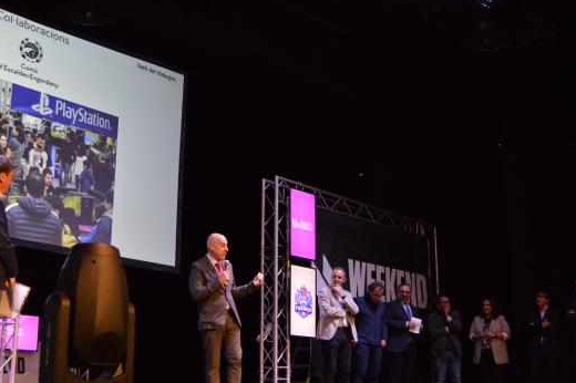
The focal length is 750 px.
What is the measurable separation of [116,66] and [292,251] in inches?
109

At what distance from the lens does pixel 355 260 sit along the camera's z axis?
9251 millimetres

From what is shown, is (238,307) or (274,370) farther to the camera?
(238,307)

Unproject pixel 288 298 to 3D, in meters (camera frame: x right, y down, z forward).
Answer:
(0.01, 1.15, 8.03)

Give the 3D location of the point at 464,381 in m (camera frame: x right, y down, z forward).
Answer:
(2.53, 2.73, 10.78)

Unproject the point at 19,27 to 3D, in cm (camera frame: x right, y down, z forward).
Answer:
(-225, -138, 627)

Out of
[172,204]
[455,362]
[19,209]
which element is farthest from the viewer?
[455,362]

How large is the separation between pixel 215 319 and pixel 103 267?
2968 mm

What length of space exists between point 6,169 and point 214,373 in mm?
2063

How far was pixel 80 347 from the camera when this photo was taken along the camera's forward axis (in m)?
2.06

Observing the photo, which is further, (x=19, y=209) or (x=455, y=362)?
(x=455, y=362)

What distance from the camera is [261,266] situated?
25.4ft

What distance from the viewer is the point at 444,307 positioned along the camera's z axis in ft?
30.0

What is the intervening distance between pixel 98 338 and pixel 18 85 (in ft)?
15.1

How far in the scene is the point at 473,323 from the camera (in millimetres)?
9499

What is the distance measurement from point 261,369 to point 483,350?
3.07m

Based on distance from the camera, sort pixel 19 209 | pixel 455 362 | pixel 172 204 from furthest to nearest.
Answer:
pixel 455 362 → pixel 172 204 → pixel 19 209

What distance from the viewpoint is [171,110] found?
24.2 ft

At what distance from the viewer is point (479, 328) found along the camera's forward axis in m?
9.40

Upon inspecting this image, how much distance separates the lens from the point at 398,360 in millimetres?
8570

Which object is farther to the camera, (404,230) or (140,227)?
(404,230)

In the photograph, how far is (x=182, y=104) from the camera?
24.7 ft

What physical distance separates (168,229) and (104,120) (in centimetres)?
120
